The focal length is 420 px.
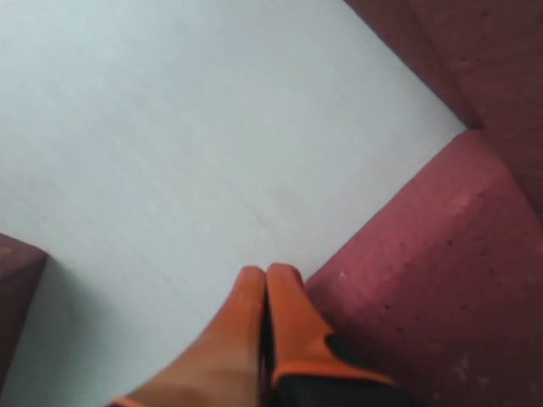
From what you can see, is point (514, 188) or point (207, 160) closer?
point (514, 188)

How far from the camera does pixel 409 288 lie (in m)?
0.11

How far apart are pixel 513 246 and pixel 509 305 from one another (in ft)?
0.05

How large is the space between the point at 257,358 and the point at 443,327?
5.8 centimetres

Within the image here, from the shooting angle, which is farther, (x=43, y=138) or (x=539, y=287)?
(x=43, y=138)

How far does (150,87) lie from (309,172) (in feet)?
0.20

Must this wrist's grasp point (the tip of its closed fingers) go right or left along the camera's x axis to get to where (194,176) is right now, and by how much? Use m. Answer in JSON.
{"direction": "left", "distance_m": 0.026}

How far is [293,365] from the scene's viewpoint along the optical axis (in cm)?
7.0

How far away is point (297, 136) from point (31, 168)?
0.308 ft

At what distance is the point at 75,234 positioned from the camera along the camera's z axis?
5.98 inches

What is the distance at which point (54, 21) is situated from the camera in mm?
141

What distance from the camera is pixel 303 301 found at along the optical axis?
0.309ft

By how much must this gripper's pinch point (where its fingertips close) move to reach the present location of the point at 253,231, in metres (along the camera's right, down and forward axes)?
(-0.006, -0.015, 0.031)

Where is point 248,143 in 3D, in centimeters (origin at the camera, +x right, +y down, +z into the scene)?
(-0.8, -1.5, 14.6)

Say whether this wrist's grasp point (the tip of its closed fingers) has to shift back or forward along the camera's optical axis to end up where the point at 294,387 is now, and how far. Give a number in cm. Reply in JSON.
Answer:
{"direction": "back", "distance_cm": 5.7}

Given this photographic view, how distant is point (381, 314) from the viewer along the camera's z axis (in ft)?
0.35

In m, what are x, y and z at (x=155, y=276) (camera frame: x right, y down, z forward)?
(-0.042, 0.034, 0.154)

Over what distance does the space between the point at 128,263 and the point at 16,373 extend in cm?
6.3

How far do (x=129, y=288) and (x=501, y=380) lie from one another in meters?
0.12

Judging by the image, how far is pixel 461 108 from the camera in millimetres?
135

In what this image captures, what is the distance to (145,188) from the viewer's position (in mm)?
149

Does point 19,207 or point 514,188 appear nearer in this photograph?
point 514,188

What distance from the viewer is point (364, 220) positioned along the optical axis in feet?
0.49

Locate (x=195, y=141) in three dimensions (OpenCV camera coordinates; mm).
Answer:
(-26, -15, 146)

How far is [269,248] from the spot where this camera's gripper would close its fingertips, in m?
0.03
